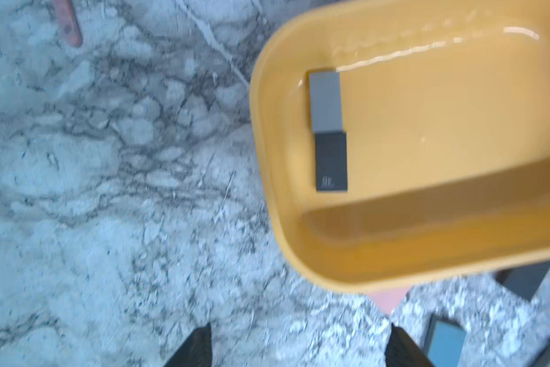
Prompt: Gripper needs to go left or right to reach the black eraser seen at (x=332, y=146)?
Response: right

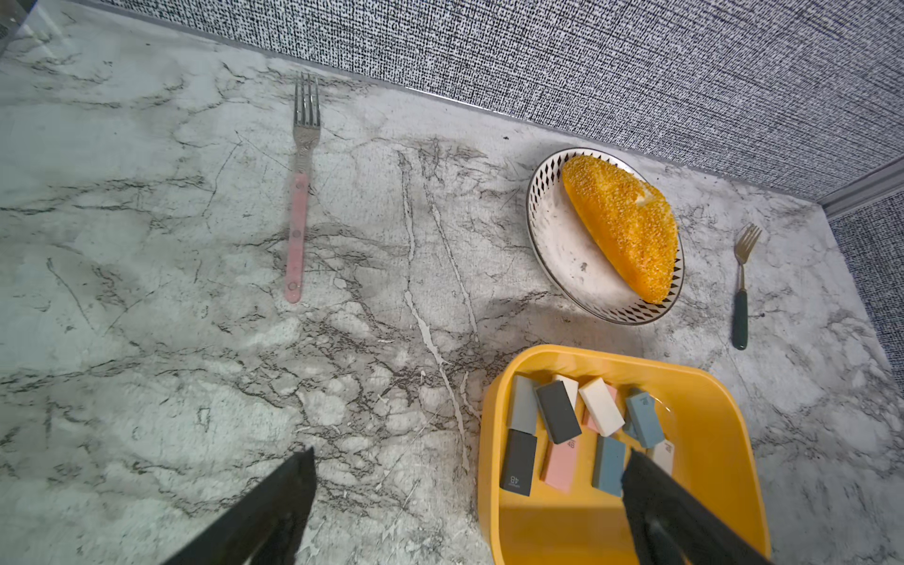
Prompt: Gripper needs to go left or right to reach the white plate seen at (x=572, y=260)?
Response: right

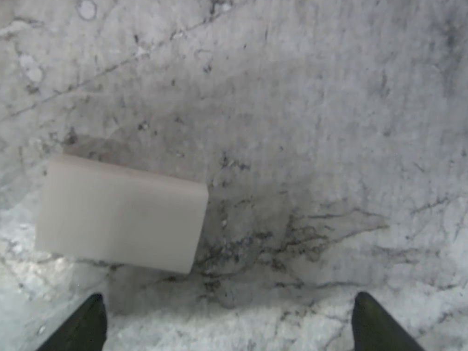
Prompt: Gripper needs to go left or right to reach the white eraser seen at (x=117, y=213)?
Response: left

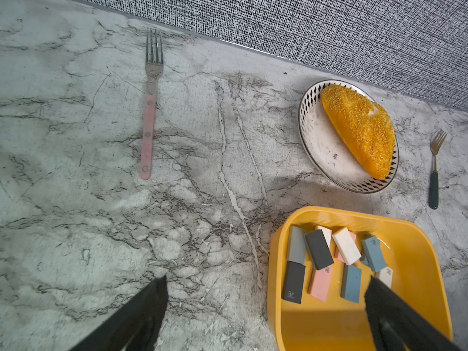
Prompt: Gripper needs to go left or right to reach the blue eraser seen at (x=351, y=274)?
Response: right

